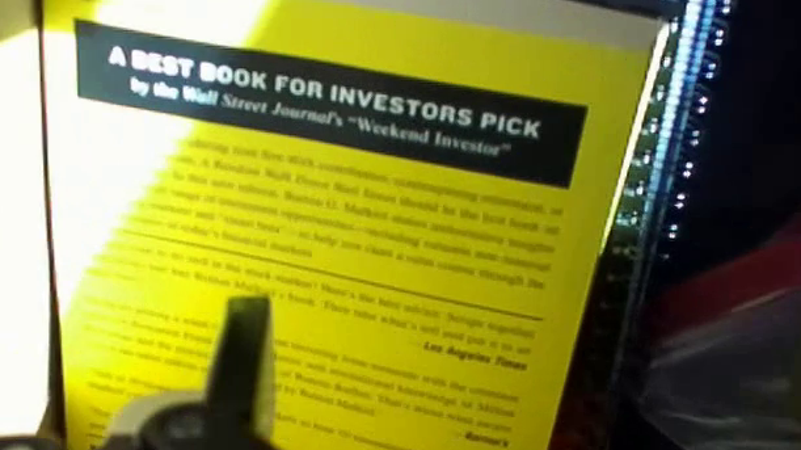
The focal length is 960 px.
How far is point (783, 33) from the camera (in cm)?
24.0
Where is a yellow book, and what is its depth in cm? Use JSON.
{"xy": [338, 122], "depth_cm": 22.3}
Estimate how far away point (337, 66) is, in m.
0.217
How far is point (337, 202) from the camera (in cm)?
23.3
